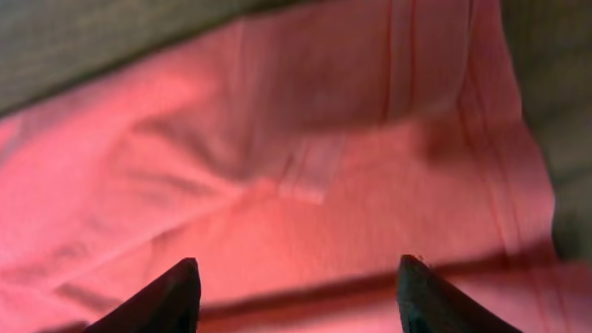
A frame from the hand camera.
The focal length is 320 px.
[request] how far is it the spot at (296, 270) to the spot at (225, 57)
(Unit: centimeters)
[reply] Close to 10.1 cm.
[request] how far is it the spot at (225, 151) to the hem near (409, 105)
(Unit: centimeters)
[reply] Close to 7.6 cm.
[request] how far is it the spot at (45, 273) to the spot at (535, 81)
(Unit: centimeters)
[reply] Close to 26.1 cm.
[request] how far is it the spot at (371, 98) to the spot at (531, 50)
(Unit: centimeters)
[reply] Close to 5.3 cm.
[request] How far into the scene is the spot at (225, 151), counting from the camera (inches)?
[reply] Depth: 5.4 in.
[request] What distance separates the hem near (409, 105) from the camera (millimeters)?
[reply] I'd say 117 mm.
